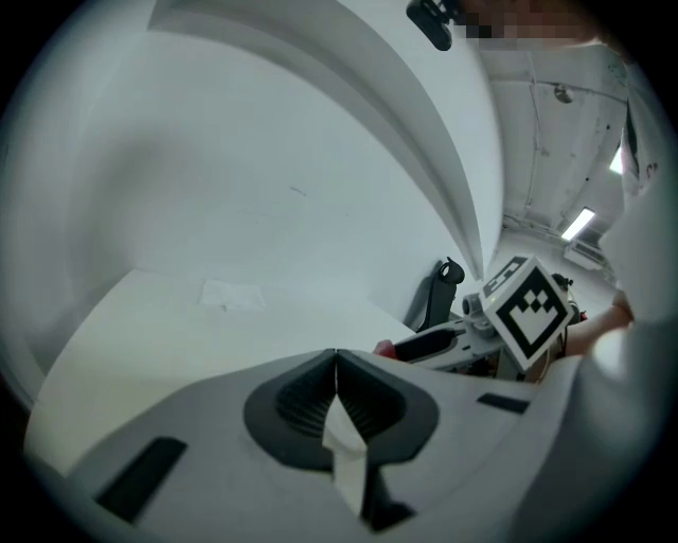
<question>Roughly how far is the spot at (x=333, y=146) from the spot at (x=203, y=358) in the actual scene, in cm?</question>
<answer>approx. 52.8 centimetres</answer>
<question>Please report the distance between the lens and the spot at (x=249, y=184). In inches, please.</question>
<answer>approx. 11.9 inches</answer>
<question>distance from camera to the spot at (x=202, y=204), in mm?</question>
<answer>approx. 263 millimetres</answer>
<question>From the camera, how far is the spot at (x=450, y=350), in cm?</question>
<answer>approx. 12.4 centimetres</answer>
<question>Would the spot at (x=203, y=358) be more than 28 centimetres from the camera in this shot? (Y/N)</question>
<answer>N</answer>
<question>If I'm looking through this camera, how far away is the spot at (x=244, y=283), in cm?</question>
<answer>approx. 37.9 centimetres</answer>
